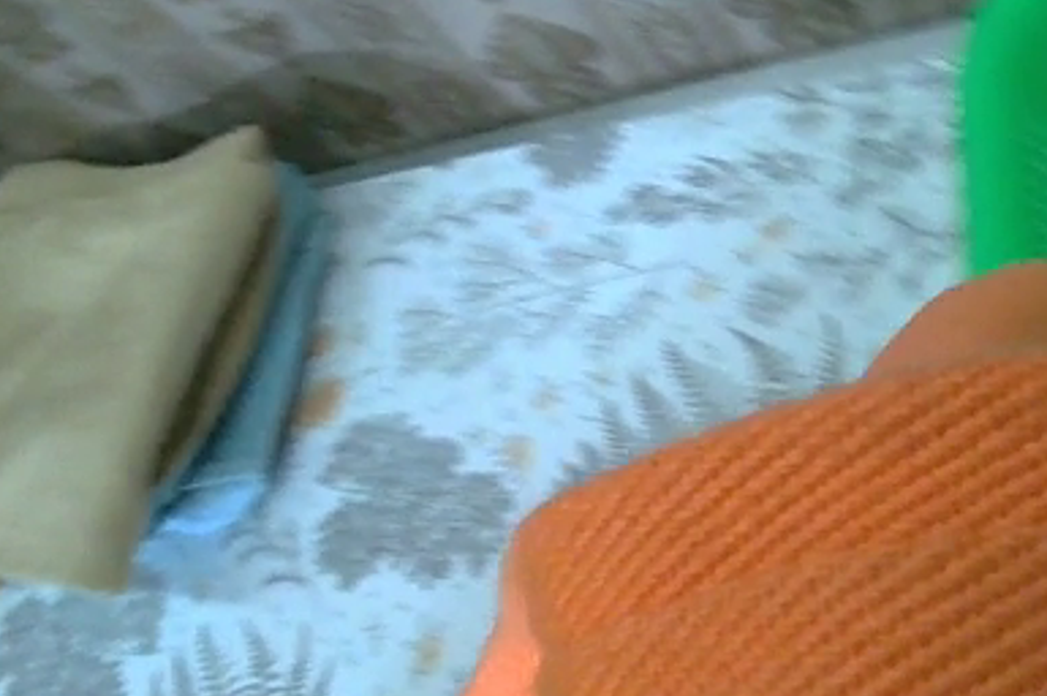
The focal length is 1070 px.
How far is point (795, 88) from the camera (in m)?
0.490
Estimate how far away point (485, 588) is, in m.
0.465
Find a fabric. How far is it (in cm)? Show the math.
Location: (221, 485)
Edges: (196, 533), (316, 209)
Span in pixels = sqrt((316 - 196)^2 + (533 - 209)^2) = 346 px
Real span ≈ 19.3 cm
Distance from the camera = focal length * real span / span in pixels = 1070 * 19.3 / 346 = 59.7 cm
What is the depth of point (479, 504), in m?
0.487
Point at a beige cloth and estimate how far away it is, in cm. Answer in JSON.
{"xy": [96, 300], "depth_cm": 59.6}
